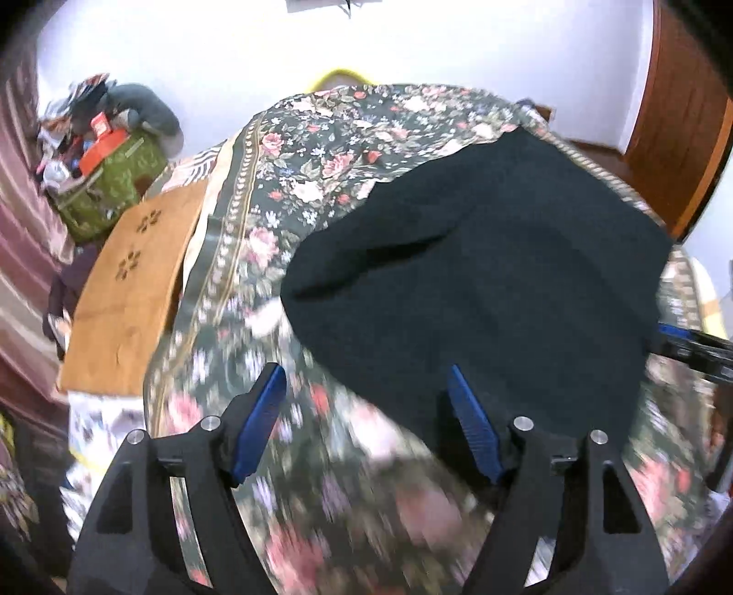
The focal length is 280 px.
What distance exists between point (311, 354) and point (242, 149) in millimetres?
493

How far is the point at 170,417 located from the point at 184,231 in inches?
14.90

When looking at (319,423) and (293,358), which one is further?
(293,358)

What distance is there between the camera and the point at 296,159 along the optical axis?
47.8cm

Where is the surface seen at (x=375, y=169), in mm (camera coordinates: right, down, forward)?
(11, -198, 410)

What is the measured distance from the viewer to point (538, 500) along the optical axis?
4.3 centimetres

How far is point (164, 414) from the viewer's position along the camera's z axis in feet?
0.665

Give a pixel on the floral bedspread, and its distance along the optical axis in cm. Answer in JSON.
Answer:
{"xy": [320, 192], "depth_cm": 44.5}

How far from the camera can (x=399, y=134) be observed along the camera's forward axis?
0.485 m

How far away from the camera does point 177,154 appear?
3.769 feet

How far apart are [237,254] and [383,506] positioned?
0.345m

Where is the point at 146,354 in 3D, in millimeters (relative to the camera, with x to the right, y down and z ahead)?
(-323, 85, 309)

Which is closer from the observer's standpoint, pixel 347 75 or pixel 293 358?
pixel 293 358

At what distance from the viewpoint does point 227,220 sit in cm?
36.7

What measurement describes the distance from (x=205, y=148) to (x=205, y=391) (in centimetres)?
149.1

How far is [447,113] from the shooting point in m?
0.518

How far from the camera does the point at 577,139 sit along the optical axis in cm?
134.8

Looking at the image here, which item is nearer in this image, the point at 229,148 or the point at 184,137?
the point at 229,148
